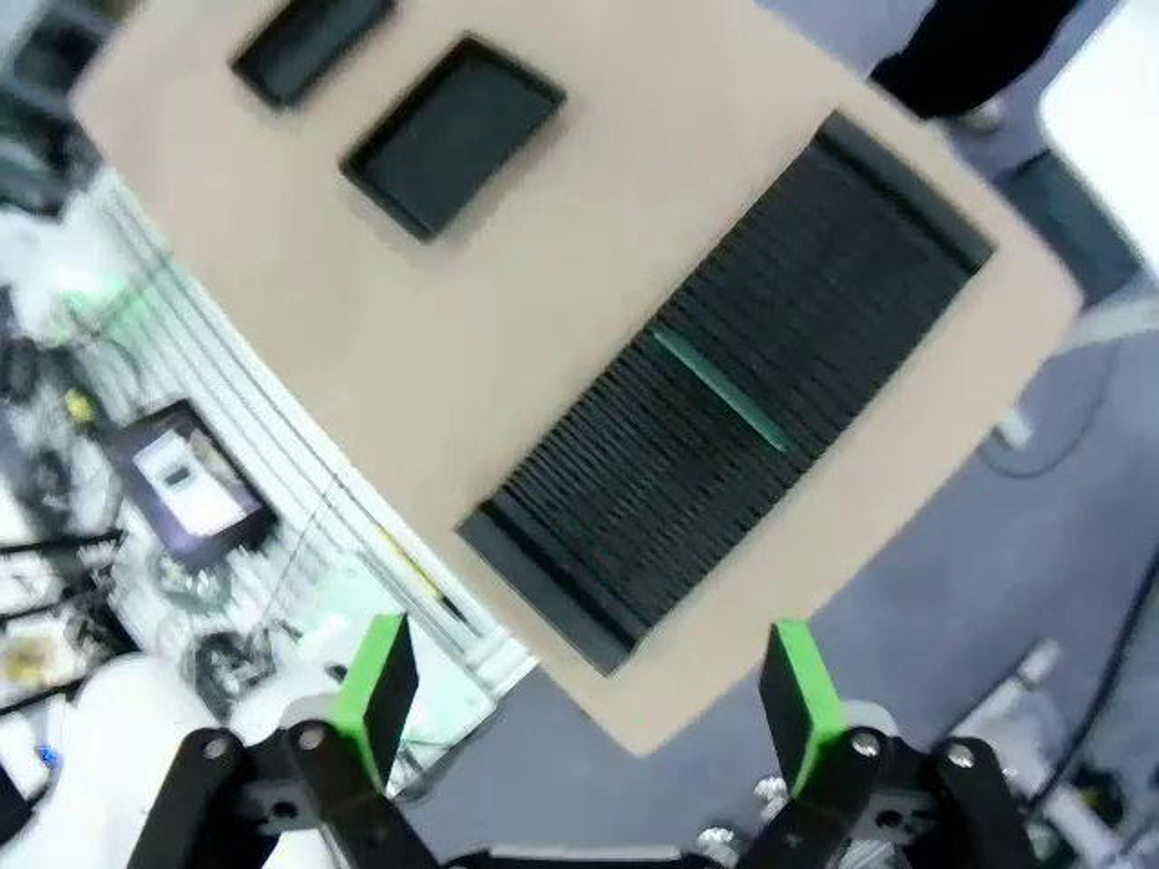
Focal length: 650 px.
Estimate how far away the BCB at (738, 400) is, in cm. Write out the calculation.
Physical size ~ 14.3 cm
Opposite edges: (658, 327), (789, 447)
Size in pixels = sqrt((789 - 658)**2 + (447 - 327)**2) = 178 px
Distance from the camera = focal length * physical size / size in pixels = 650 * 14.3 / 178 = 52.2 cm
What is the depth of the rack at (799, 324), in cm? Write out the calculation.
Physical size ~ 17.5 cm
Opposite edges: (648, 323), (808, 468)
Size in pixels = sqrt((808 - 648)**2 + (468 - 323)**2) = 216 px
Distance from the camera = focal length * physical size / size in pixels = 650 * 17.5 / 216 = 52.7 cm
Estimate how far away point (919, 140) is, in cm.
49.0
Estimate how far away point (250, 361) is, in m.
0.758
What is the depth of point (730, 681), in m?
0.534
